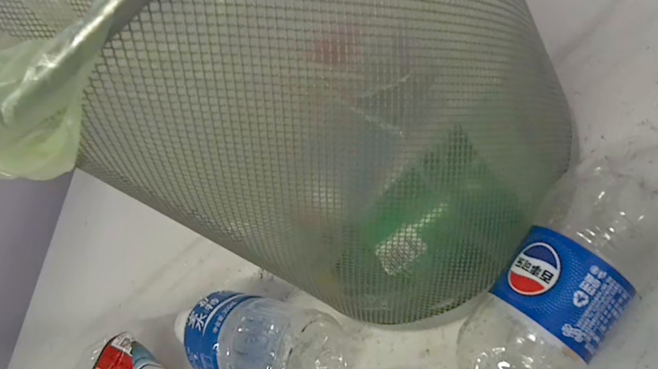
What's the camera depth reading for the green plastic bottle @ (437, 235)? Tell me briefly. The camera sees the green plastic bottle @ (437, 235) at a depth of 0.314 m.
